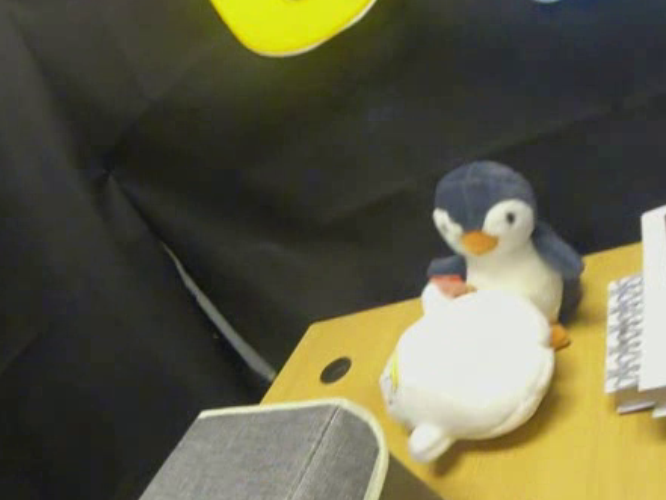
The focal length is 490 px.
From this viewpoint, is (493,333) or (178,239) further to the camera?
(178,239)

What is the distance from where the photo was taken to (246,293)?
3.655 ft

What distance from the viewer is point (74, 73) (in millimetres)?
971

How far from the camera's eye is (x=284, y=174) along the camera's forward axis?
33.96 inches

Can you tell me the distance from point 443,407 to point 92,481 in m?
0.889

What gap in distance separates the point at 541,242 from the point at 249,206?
60.7cm

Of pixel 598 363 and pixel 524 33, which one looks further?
pixel 524 33

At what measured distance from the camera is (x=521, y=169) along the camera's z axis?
2.102 feet

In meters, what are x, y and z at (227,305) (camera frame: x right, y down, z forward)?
(-0.259, 0.149, 1.180)

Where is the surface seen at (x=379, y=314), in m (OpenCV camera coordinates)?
(0.080, 0.128, 0.847)

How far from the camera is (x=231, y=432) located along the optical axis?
379 mm

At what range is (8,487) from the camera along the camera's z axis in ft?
2.444

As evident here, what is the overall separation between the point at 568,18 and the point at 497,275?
37.9 centimetres

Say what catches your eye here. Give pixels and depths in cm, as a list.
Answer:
- white plush (470,361): 40.9 cm
- box (305,499): 26.8 cm
- penguin toy (493,234): 46.1 cm

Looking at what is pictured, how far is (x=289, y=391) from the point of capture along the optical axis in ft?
2.538

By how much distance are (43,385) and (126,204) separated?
51.4 cm

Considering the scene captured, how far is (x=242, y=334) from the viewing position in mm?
1234
